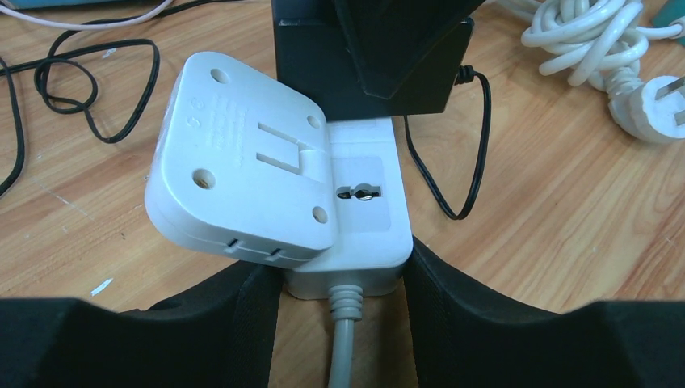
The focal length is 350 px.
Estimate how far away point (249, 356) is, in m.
0.092
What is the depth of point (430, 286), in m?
0.104
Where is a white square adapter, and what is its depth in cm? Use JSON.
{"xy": [275, 190], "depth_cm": 10.1}
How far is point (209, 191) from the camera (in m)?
0.087
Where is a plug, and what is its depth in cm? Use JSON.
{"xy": [648, 108], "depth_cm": 17.6}
